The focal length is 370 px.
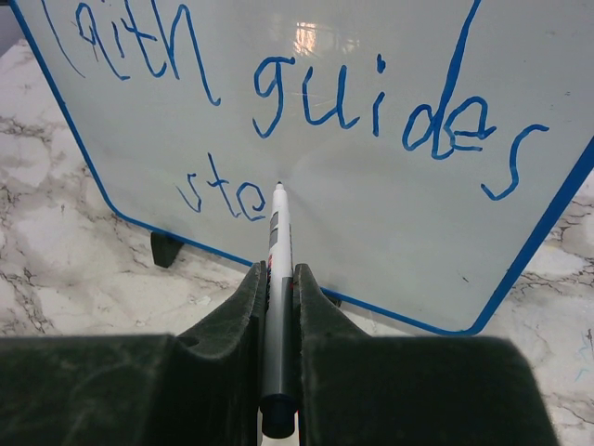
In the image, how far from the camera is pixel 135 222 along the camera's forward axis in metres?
0.31

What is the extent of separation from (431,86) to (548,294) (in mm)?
196

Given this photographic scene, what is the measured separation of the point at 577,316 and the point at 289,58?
0.25 meters

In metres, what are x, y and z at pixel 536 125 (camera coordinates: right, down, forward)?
(0.088, -0.037, 0.134)

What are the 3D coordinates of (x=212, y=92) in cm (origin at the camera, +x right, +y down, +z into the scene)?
(-4.5, -6.8, 18.5)

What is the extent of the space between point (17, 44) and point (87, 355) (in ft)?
2.08

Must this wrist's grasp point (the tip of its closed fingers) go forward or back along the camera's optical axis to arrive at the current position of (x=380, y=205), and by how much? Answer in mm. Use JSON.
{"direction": "forward", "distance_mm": 39}

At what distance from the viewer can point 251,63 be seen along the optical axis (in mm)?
165

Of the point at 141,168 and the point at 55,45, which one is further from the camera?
the point at 141,168

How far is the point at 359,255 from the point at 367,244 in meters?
0.01

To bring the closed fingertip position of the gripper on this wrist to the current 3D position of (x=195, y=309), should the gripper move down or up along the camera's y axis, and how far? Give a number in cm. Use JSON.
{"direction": "down", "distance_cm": 4.7}

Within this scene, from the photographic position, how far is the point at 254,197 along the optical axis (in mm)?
224

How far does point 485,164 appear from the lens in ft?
0.50

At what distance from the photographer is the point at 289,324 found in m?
0.11

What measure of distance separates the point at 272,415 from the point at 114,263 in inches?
10.99

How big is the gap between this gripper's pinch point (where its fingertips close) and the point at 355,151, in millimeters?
68

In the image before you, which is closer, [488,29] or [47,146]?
[488,29]

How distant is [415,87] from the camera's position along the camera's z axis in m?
0.14

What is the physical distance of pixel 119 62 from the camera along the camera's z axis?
0.20m

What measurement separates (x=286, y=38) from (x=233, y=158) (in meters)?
0.08

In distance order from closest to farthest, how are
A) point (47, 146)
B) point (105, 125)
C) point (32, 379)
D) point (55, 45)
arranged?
point (32, 379) → point (55, 45) → point (105, 125) → point (47, 146)

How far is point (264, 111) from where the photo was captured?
17.9 cm

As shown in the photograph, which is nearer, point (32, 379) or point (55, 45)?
point (32, 379)

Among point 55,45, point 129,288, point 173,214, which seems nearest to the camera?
point 55,45

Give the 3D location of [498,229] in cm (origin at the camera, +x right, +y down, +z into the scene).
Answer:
(9.3, 0.2, 16.9)

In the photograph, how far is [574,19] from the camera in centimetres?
11.1

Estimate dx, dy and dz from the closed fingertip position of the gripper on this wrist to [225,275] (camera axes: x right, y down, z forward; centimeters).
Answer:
(-5.4, 2.1, 14.8)
